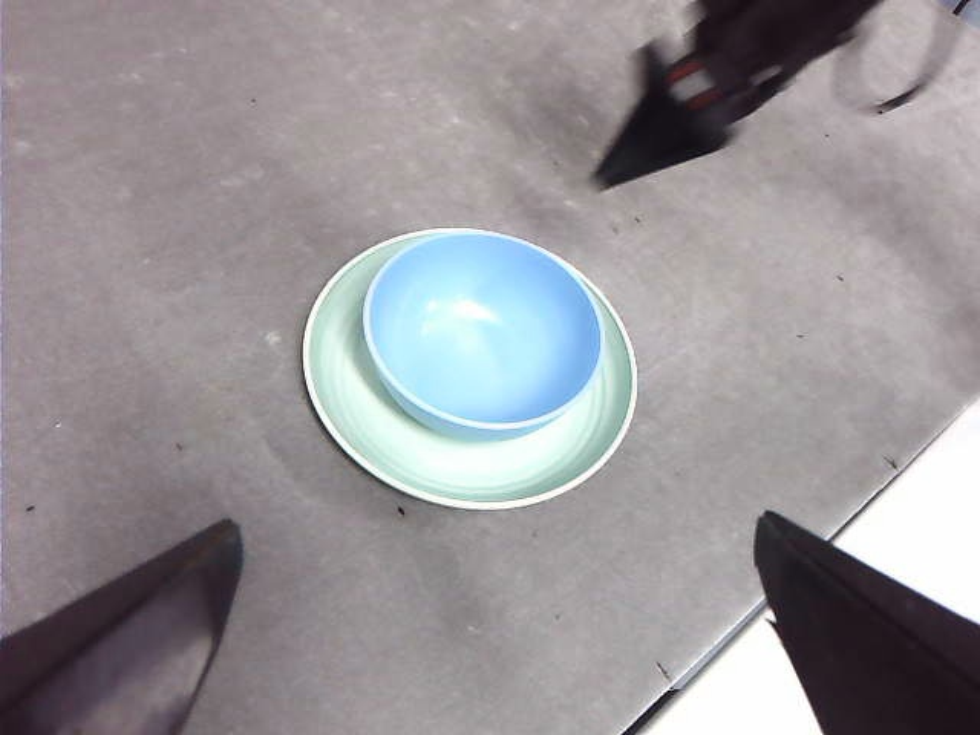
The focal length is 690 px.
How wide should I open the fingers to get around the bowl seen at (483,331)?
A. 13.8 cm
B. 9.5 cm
A
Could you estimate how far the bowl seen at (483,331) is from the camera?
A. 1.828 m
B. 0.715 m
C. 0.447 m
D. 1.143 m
C
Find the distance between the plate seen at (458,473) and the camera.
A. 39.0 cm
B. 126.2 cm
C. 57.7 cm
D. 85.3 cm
A
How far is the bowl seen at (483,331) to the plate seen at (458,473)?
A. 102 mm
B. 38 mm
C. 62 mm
A
